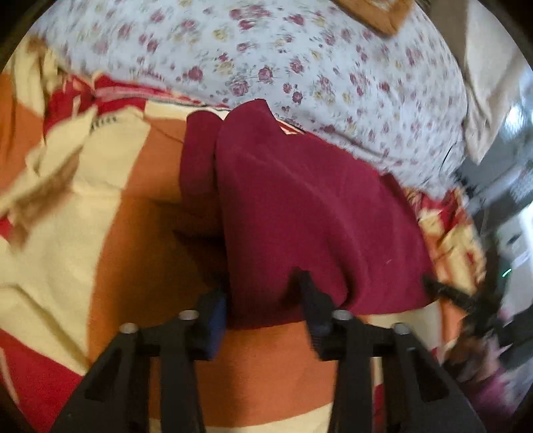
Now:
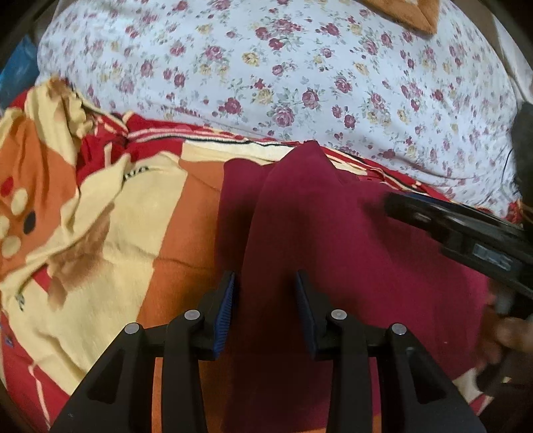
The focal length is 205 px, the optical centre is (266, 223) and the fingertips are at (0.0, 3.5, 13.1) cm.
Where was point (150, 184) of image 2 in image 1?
[116, 132]
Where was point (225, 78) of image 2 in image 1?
[193, 49]
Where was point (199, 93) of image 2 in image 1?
[167, 59]
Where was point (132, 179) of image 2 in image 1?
[100, 127]
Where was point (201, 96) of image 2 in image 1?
[168, 62]
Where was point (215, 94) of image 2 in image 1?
[182, 62]
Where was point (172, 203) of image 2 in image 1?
[137, 148]
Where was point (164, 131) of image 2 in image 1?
[129, 91]
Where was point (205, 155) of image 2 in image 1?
[166, 113]
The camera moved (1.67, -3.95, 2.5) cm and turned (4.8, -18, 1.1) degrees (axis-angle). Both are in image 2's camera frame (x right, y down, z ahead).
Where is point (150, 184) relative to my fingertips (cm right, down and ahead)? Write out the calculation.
Same point in image 1: (116, 132)
Lens distortion: too large to triangulate
Depth by eye: about 18.7 cm
Right of the camera: about -12.2 cm
Down from the camera: about -4.1 cm
From the fingertips = (right, down, depth) - fingertips = (-12.2, -4.1, 18.7) - (0.0, 3.5, 13.1) = (-12.2, -7.6, 5.6) cm
Would the fingertips close on that exact spot? no
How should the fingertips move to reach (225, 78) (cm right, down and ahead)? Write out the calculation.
Same point in image 1: (193, 49)
Lens distortion: too large to triangulate
Depth by eye: about 23.2 cm
Right of the camera: about -5.8 cm
Down from the camera: about -20.4 cm
From the fingertips = (right, down, depth) - fingertips = (-5.8, -20.4, 23.2) - (0.0, 3.5, 13.1) = (-5.8, -23.9, 10.1) cm
Would the fingertips close on that exact spot? no
